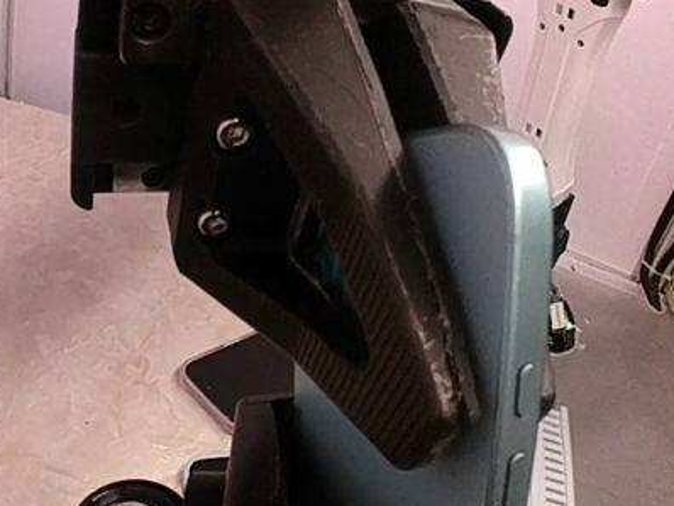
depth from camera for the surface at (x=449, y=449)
It's about 8.4 cm away.
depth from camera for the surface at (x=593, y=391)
It's about 53.5 cm away.
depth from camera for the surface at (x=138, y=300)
It's about 48.3 cm away.
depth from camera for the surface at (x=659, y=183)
It's about 71.8 cm away.
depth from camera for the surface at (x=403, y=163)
It's about 9.1 cm away.
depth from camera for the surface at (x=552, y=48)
It's about 43.5 cm away.
